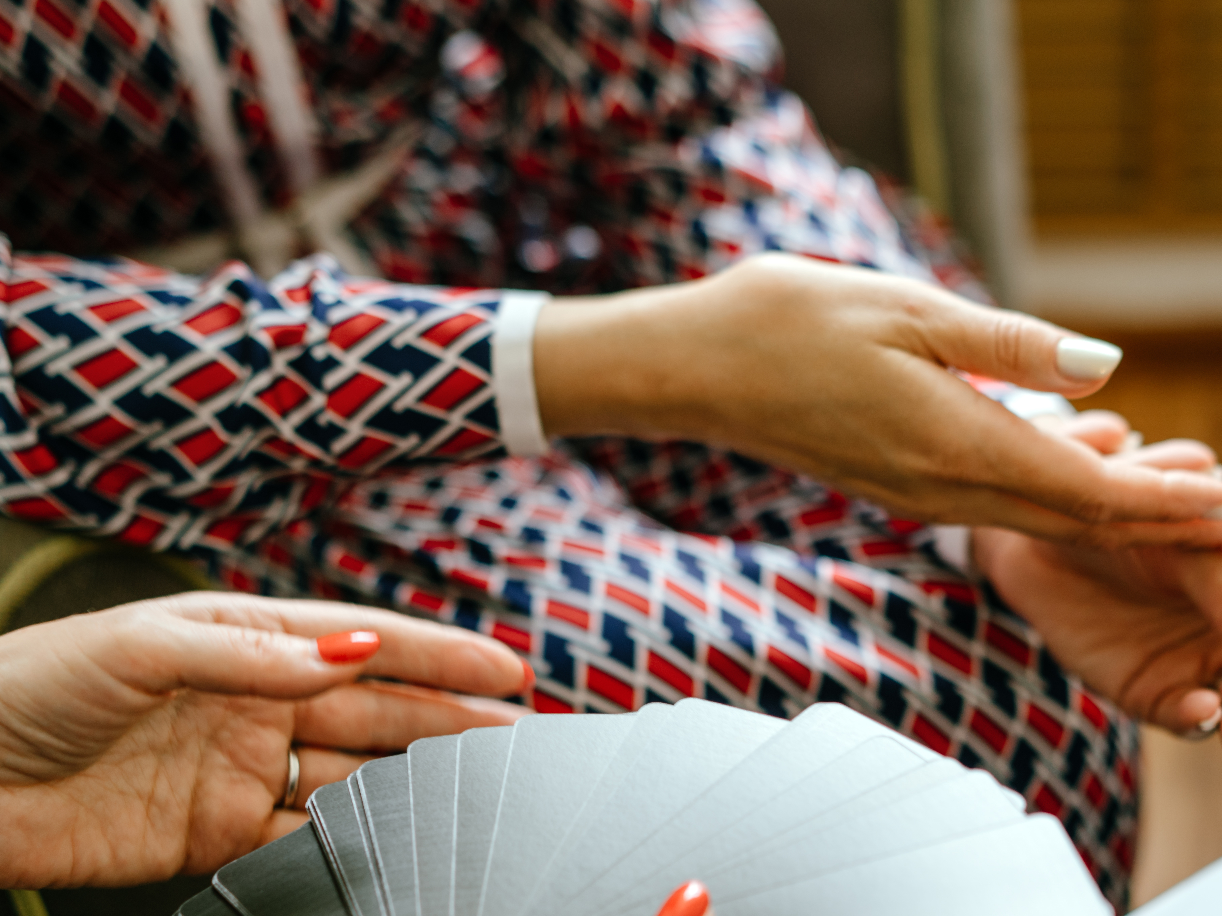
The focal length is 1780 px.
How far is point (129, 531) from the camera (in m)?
0.566
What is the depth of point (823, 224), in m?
0.699
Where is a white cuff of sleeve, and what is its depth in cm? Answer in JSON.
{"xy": [517, 375], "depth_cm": 57.0}
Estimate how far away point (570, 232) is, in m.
0.757
